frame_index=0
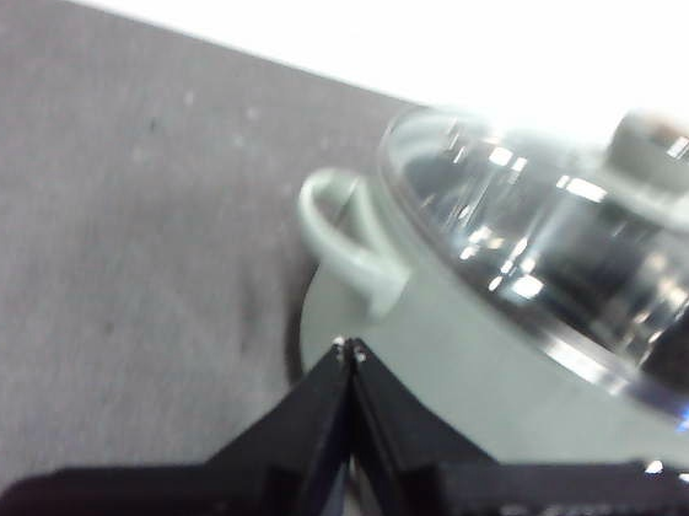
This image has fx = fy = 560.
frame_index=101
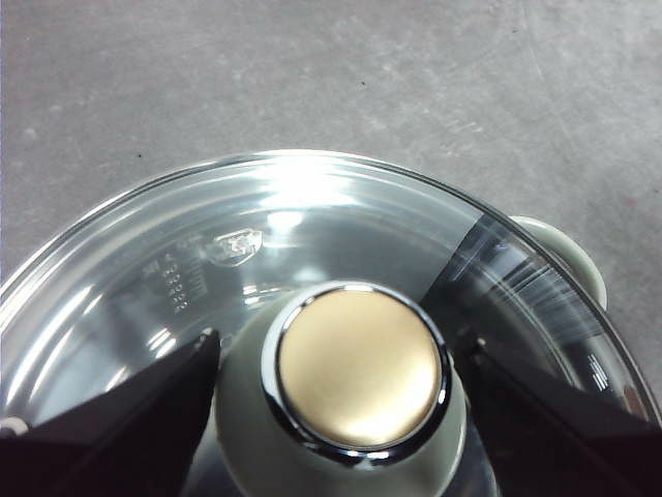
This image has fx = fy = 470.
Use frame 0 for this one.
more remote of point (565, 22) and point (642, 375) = point (565, 22)
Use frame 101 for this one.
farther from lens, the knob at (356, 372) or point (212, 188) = point (212, 188)
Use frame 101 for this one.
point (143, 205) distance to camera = 19.2 cm
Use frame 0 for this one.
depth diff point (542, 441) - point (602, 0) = -55.1 cm
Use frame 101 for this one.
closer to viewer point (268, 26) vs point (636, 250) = point (636, 250)
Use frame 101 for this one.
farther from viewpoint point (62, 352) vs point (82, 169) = point (82, 169)
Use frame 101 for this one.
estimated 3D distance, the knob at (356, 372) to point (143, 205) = 12.8 cm
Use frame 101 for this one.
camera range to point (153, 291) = 19.2 cm
